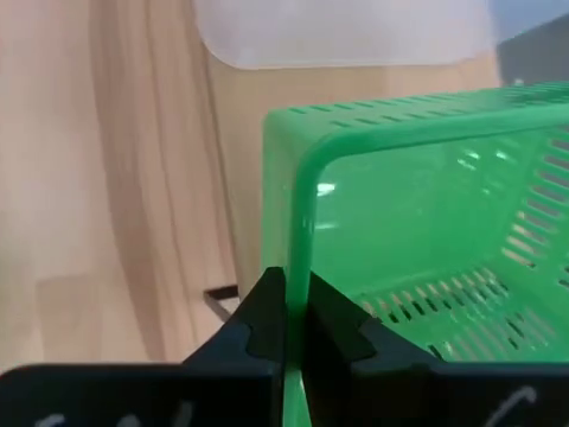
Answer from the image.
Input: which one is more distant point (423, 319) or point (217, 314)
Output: point (217, 314)
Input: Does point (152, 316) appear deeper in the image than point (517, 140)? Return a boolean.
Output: true
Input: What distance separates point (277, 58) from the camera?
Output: about 214 mm
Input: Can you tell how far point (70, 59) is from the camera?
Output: about 313 mm
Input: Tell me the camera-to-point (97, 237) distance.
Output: about 312 mm
